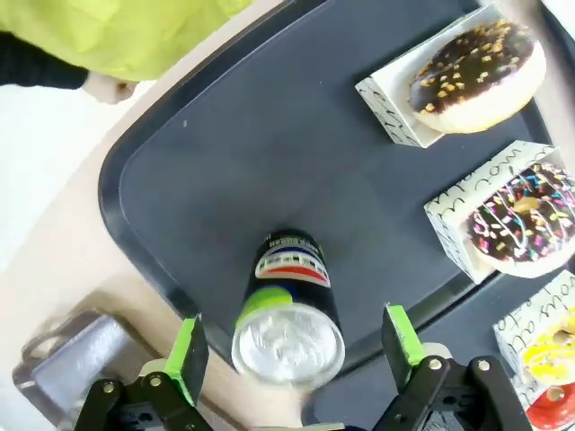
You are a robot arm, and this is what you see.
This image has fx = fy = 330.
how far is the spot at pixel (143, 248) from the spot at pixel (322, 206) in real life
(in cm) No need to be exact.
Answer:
About 15 centimeters.
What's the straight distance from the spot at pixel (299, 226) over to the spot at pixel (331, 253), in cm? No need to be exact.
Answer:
Just about 3 centimeters.
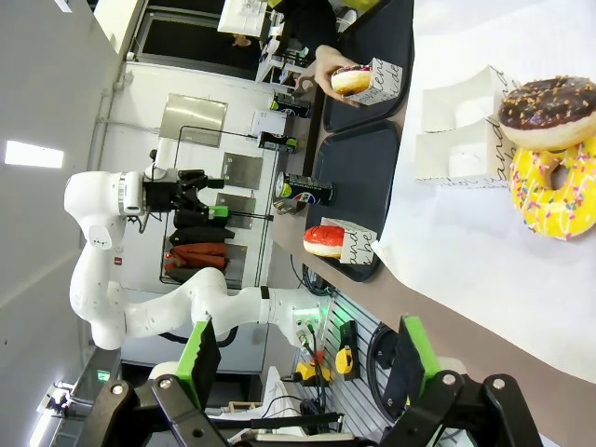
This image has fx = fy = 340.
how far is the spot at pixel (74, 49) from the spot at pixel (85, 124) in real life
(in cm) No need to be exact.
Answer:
About 85 centimeters.
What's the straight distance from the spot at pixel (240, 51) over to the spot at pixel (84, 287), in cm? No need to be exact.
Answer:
Just about 429 centimeters.
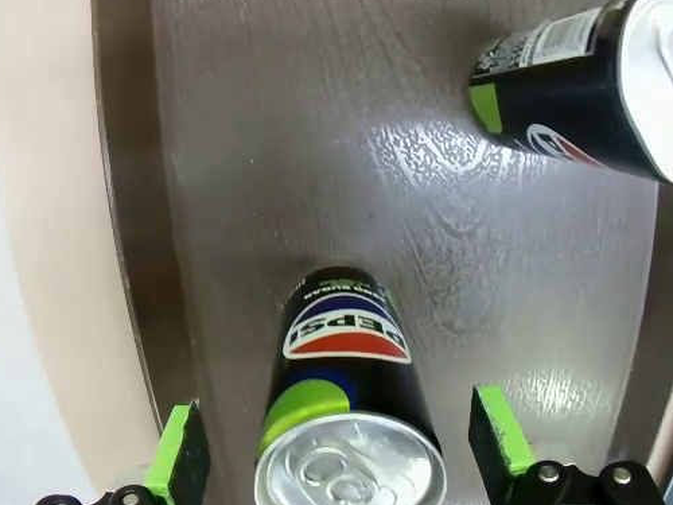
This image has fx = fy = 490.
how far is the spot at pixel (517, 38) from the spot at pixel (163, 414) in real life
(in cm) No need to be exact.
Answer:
About 23 centimeters.
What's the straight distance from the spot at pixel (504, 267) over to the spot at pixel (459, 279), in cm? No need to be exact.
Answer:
Just about 2 centimeters.
